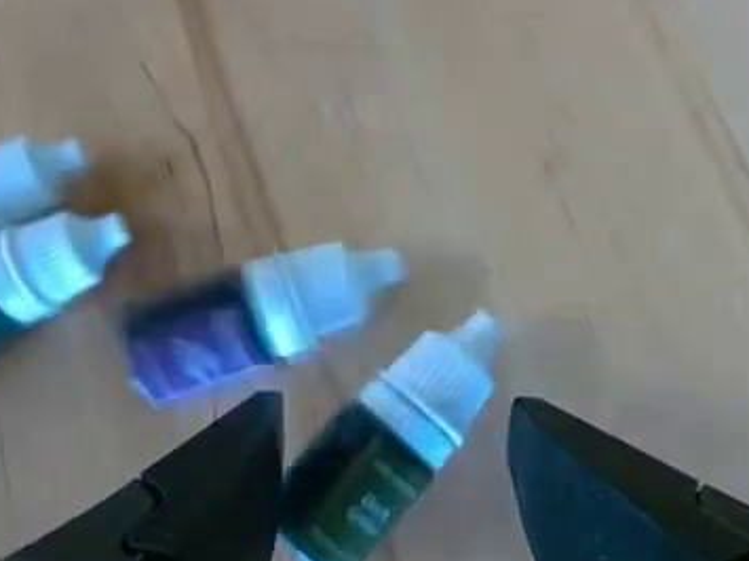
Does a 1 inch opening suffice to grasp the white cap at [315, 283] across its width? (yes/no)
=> yes
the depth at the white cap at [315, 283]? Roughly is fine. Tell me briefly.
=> It's roughly 5 inches from the lens.
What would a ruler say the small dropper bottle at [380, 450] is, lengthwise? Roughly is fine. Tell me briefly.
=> It comes to about 2 inches.
